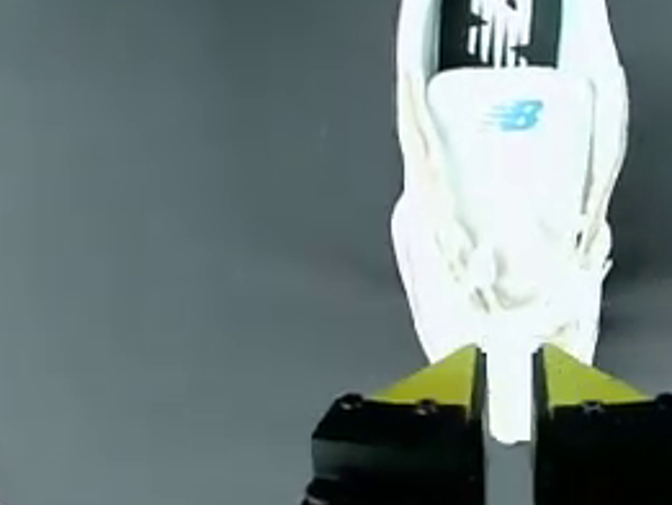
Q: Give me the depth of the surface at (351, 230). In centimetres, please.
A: around 31.8 centimetres
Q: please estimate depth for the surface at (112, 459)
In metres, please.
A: around 0.430 metres
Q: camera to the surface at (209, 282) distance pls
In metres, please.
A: around 0.351 metres
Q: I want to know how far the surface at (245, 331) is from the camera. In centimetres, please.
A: around 35.4 centimetres
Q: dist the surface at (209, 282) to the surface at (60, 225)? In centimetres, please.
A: around 13.3 centimetres
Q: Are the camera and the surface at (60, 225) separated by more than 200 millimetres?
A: yes
